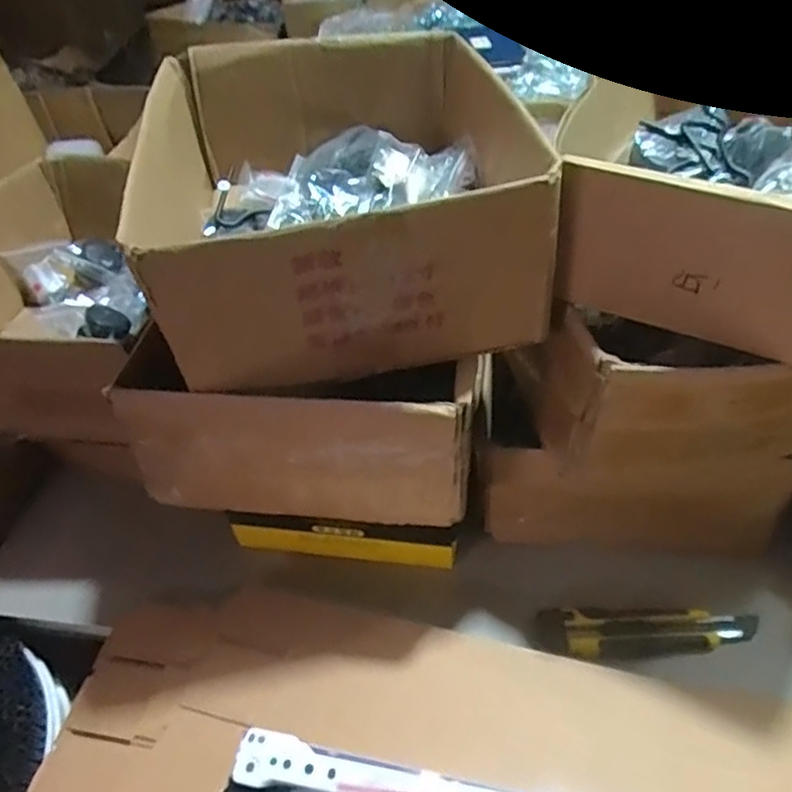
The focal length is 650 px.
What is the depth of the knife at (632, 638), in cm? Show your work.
Edge pixels: (534, 635), (754, 635)
True size across the view ≈ 17.8 cm
Apparent size = 754 − 534 = 220 px
Depth = focal length × true size / apparent size = 650 × 17.8 / 220 = 52.6 cm
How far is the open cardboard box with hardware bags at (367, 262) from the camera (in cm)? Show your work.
Edge pixels: (121, 211), (559, 211)
True size across the view ≈ 34.6 cm
Apparent size = 559 − 121 = 438 px
Depth = focal length × true size / apparent size = 650 × 34.6 / 438 = 51.3 cm
